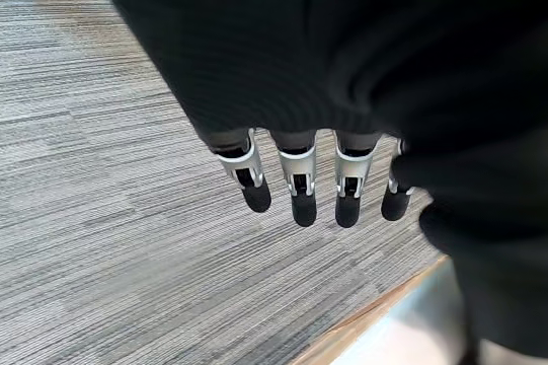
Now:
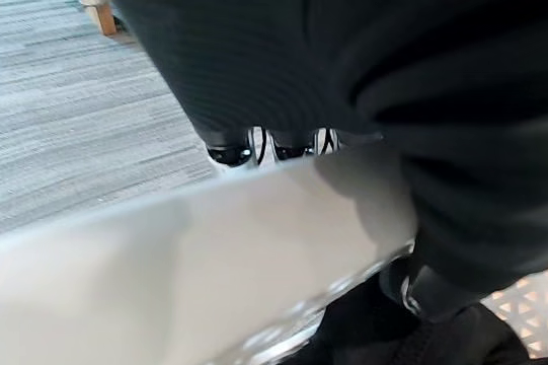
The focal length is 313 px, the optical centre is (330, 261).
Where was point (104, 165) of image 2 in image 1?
out of view
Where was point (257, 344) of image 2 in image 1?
out of view
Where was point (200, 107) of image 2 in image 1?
on the gripper
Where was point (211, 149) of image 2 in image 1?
on the gripper
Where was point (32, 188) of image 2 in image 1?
out of view
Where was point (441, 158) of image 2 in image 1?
on the gripper
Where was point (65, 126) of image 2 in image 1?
out of view
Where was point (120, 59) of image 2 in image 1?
out of view
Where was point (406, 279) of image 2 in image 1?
on the gripper
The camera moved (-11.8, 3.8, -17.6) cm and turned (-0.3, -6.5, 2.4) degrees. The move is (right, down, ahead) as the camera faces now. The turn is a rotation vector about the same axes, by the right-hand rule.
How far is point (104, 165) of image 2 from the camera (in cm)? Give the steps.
Match in image 1: out of view, so can't triangulate
Estimated depth: about 68.7 cm
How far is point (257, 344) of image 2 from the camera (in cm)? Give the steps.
Match in image 1: out of view, so can't triangulate
Estimated depth: about 7.9 cm
